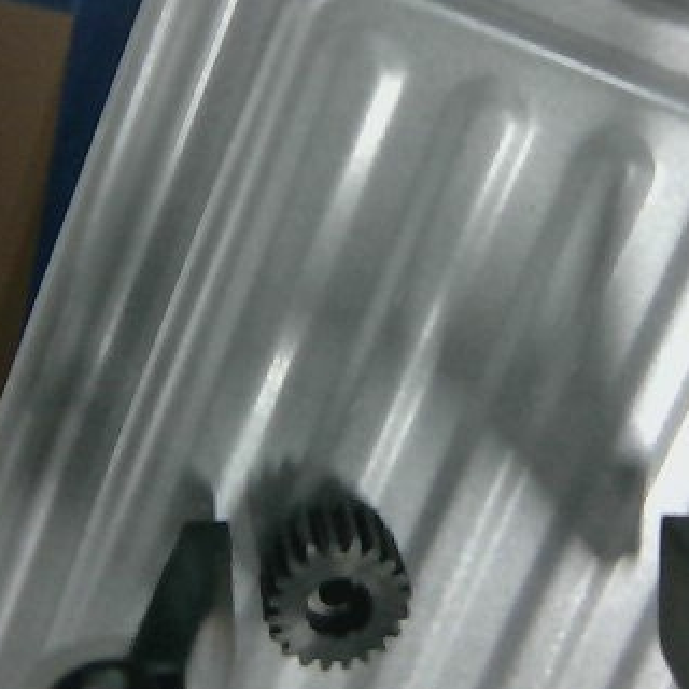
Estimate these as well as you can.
Can you tell whether the small dark bearing gear is broader than 1 cm? Answer yes or no.
Yes.
Estimate the camera's range to the small dark bearing gear.
14.7 cm.
